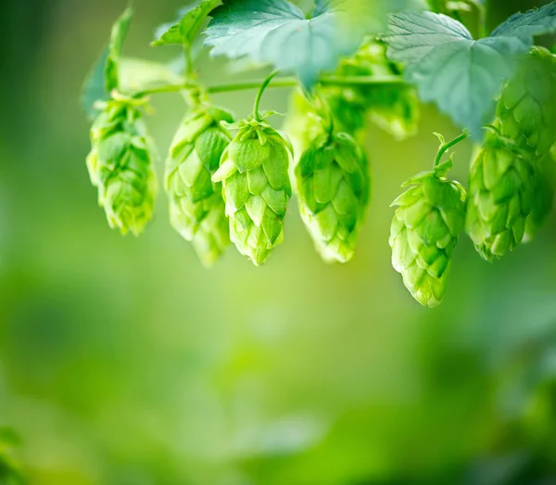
How big is the leaf stem @ <279, 83> along its longest side (millimetres)? Digits only.

85

The hop cone @ <199, 184> — real length (millimetres)? Digits only.

45

How far does the hop cone @ <199, 184> lie from the point of view of this shot (millimetres)? Digits only.

263

How far from the leaf stem @ <279, 83> is the hop cone @ <199, 184> (millimetres)? Digits only.

54

Who is nearer to the camera, the serrated leaf @ <454, 64> or the leaf stem @ <279, 83>?

serrated leaf

